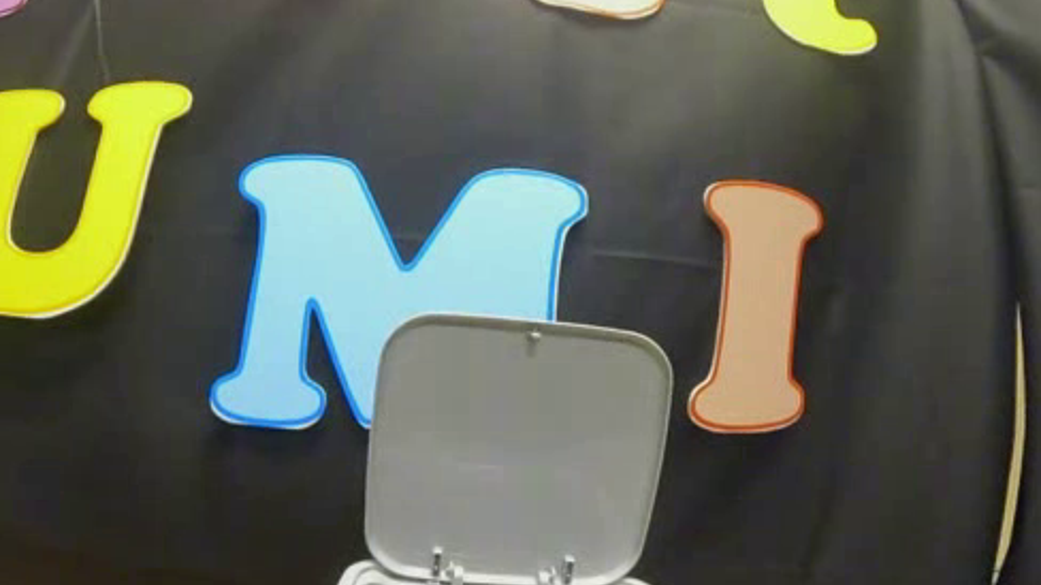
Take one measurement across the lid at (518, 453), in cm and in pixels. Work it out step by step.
Real size ≈ 19.0 cm
Endpoints: (372, 437), (661, 469)
Size in the image = √((661 − 372)² + (469 − 437)²) = 291 px
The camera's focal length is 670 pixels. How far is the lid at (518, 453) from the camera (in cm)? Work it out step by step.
Distance = focal length × real size / size in the image = 670 × 19.0 / 291 = 43.7 cm
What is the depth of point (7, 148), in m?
0.577
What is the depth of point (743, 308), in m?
0.671
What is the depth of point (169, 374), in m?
0.614
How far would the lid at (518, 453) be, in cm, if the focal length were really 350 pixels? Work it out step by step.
Distance = focal length × real size / size in the image = 350 × 19.0 / 291 = 22.9 cm
